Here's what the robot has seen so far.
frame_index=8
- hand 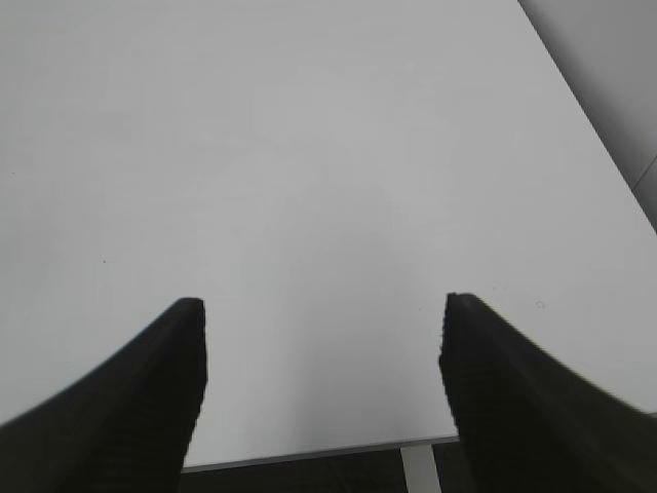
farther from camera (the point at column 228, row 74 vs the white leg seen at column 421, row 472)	point at column 228, row 74
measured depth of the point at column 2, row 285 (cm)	38.7
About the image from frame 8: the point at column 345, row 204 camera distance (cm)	43.7
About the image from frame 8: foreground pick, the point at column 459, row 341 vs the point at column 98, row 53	point at column 459, row 341
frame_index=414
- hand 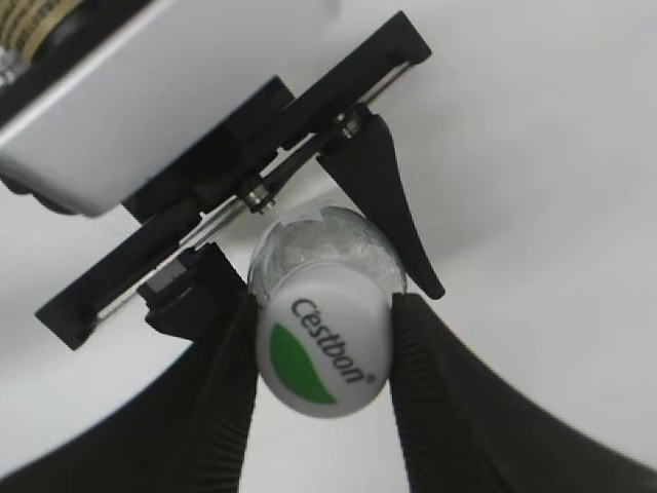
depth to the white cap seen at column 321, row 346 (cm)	10.6
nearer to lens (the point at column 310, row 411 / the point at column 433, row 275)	point at column 310, row 411
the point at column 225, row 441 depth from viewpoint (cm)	8.7
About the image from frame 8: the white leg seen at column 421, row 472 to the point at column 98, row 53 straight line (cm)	52.1
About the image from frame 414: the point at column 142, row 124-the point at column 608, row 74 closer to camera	point at column 142, row 124
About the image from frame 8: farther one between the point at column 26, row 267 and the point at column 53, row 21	point at column 53, row 21
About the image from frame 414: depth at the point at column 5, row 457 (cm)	28.0
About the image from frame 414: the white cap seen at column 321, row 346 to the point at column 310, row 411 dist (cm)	1.5
